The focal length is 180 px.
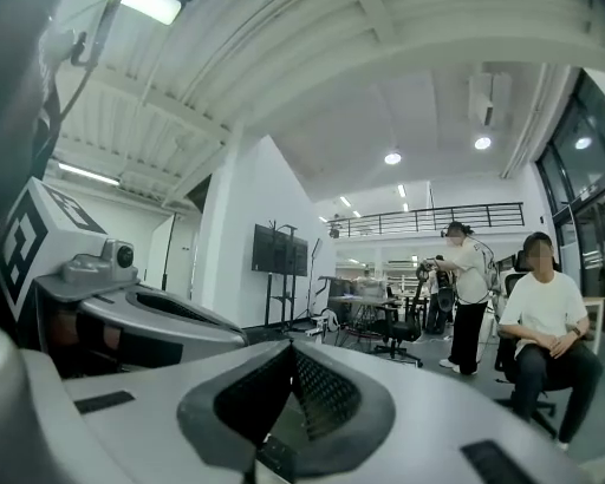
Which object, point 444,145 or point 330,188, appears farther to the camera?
point 330,188

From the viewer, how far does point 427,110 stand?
12.120 ft

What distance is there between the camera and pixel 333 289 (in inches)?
132.84

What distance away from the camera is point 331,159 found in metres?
6.155

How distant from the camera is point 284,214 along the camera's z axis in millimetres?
3194

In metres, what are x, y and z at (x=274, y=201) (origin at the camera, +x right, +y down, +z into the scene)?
(-0.475, -0.706, 3.021)

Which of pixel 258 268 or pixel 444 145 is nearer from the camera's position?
pixel 258 268

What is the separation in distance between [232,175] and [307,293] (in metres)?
2.614

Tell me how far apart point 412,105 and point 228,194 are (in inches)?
209.05

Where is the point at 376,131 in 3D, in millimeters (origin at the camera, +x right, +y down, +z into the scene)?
(2238, -3349, 4786)

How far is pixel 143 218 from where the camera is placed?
9.815ft

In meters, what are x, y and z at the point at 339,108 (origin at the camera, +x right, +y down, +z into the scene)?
(1.033, -3.654, 4.238)

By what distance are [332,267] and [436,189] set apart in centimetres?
474.7

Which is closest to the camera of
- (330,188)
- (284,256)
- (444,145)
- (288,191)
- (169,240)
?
(169,240)

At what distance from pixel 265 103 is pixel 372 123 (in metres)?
4.462

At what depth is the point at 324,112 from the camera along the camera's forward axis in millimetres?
4438

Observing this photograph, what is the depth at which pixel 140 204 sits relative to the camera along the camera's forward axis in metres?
2.867

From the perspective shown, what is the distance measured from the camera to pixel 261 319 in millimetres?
2512

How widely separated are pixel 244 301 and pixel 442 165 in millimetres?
6961

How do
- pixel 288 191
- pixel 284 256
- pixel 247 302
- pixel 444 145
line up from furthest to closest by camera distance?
1. pixel 444 145
2. pixel 288 191
3. pixel 284 256
4. pixel 247 302

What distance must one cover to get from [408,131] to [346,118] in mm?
1904

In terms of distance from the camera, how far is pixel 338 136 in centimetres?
518.1
